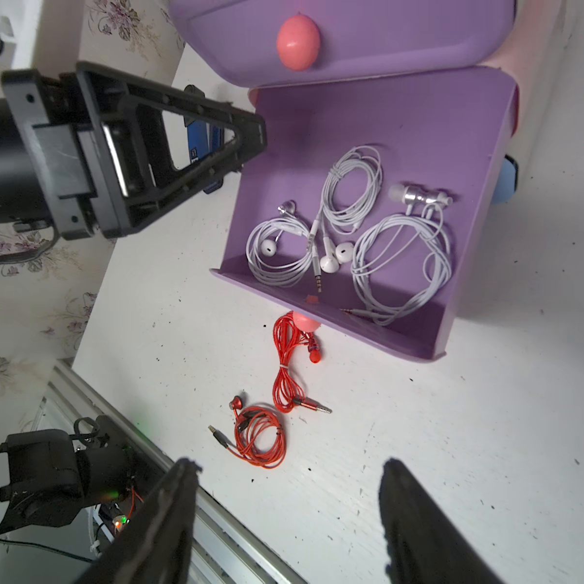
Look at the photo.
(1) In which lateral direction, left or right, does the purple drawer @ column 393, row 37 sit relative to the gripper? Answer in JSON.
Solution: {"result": "right"}
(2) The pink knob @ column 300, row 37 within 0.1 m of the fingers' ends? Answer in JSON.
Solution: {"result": false}
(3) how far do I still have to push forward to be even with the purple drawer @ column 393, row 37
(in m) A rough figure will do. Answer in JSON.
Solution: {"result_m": 0.14}
